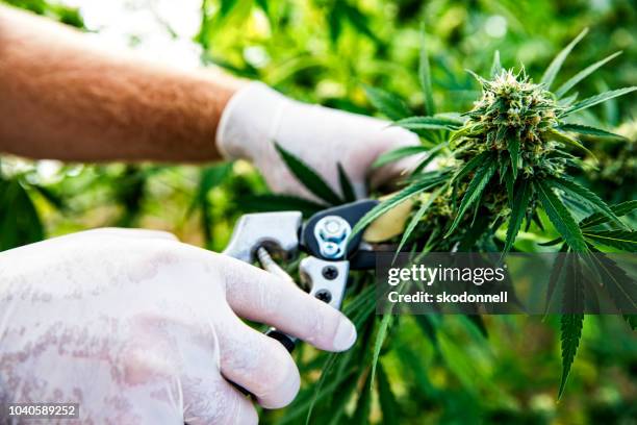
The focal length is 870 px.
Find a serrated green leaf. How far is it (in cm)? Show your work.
Position in the image: (393, 203)
Opposite edges: (350, 234), (442, 178)
Apparent size = sqrt((442 - 350)^2 + (234 - 178)^2) = 108 px
Actual size ≈ 5.7 cm
Distance = focal length * actual size / apparent size = 870 * 5.7 / 108 = 45.9 cm
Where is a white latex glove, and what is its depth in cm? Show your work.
Position in the image: (308, 141)
Opposite edges: (221, 122), (414, 159)
Apparent size = sqrt((414 - 221)^2 + (159 - 122)^2) = 197 px
Actual size ≈ 15.5 cm
Distance = focal length * actual size / apparent size = 870 * 15.5 / 197 = 68.5 cm
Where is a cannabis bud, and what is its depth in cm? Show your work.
Position in the image: (513, 125)
Opposite edges: (475, 76), (563, 169)
Apparent size = sqrt((563 - 475)^2 + (169 - 76)^2) = 128 px
Actual size ≈ 6.3 cm
Distance = focal length * actual size / apparent size = 870 * 6.3 / 128 = 42.8 cm
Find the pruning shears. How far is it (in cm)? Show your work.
Position in the image: (310, 242)
Opposite edges: (227, 247), (373, 251)
Apparent size = sqrt((373 - 227)^2 + (251 - 247)^2) = 146 px
Actual size ≈ 8.7 cm
Distance = focal length * actual size / apparent size = 870 * 8.7 / 146 = 51.8 cm
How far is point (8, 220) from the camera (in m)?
0.727
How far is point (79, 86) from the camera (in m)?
0.743
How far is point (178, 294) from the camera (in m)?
0.479
